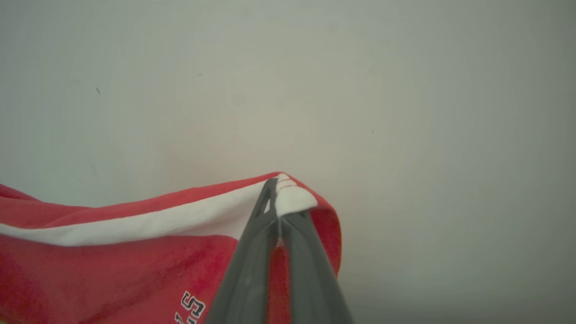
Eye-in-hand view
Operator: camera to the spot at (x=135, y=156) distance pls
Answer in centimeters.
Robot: 34.8
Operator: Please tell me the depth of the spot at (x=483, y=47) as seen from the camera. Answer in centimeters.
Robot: 19.0
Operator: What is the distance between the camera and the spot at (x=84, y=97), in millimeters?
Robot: 332
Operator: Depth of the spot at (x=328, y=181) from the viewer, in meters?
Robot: 0.277
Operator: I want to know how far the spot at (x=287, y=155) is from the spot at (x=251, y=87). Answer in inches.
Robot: 3.6
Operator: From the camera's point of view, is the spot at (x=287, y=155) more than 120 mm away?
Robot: yes
